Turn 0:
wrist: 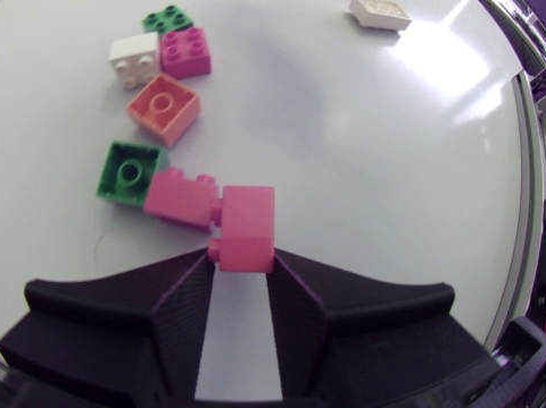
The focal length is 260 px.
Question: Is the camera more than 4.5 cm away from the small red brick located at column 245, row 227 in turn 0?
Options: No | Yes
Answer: Yes

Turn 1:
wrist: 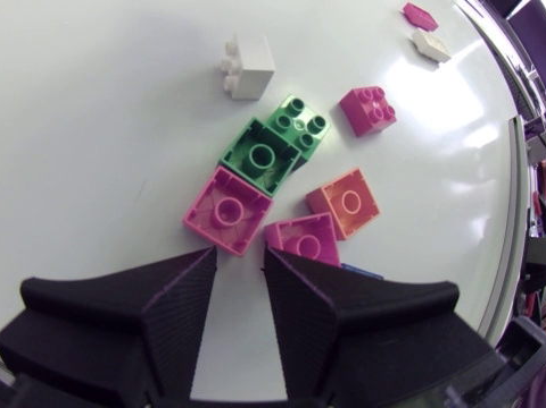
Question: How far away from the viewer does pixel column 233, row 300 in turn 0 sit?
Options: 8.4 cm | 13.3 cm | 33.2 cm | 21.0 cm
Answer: 13.3 cm

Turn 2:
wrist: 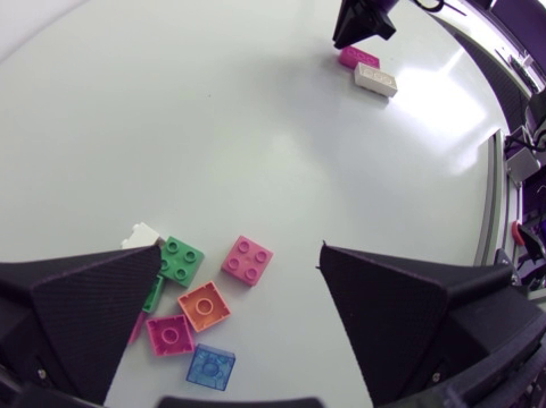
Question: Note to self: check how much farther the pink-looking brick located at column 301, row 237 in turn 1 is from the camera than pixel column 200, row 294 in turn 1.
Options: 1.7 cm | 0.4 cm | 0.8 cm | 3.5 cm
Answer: 3.5 cm

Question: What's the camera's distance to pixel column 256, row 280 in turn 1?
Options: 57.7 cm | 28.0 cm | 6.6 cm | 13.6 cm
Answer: 13.6 cm

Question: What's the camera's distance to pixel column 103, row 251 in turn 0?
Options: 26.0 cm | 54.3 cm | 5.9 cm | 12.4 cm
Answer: 12.4 cm

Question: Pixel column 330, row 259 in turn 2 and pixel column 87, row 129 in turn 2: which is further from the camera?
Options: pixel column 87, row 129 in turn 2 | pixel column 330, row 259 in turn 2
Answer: pixel column 87, row 129 in turn 2

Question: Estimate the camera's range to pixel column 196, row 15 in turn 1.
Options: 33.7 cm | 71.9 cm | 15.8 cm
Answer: 15.8 cm

